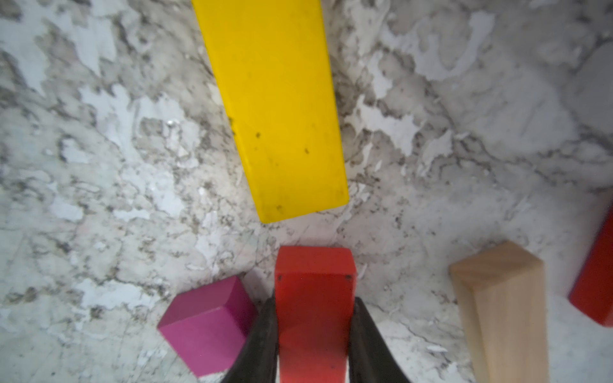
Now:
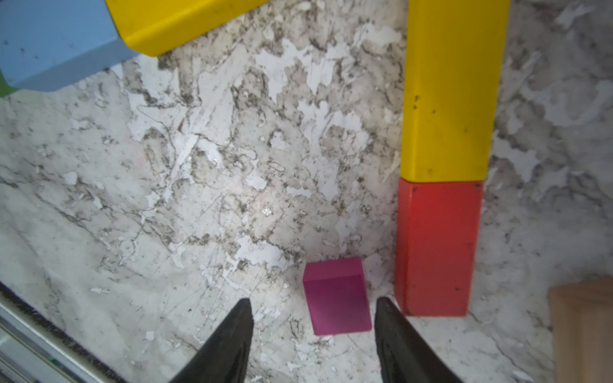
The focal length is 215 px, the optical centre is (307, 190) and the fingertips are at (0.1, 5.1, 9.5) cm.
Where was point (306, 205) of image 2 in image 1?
[148, 229]
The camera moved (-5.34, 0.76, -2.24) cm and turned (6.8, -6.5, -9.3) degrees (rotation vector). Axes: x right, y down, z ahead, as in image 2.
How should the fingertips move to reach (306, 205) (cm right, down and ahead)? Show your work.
Match in image 1: (148, 229)
Lens distortion: small
With the camera's turn undone = (148, 229) rotated by (-6.8, 6.5, 9.3) degrees = (174, 229)
Shift in x = 174 − 306 = -132 px
Pixels from centre = 174 − 307 = -133 px
Depth = (focal length × move right − pixels from centre × move ahead) ÷ shift = (215 × (-5.34) − (-133) × (-2.24)) ÷ (-132) = (-1148.1 − 297.92) ÷ (-132) = -1446.02 ÷ (-132) = 11.0 cm
Right of the camera = (x − centre x) × depth ÷ focal length = (306 − 307) × 11.0 ÷ 215 = -0.1 cm
Down from the camera = (y − centre y) × depth ÷ focal length = (205 − 190) × 11.0 ÷ 215 = 0.8 cm
From the fingertips = (right, down, depth) − fingertips = (-0.1, 0.8, 11.0) − (0.1, 5.1, 9.5) = (-0.2, -4.3, 1.5) cm
Between the fingers? no
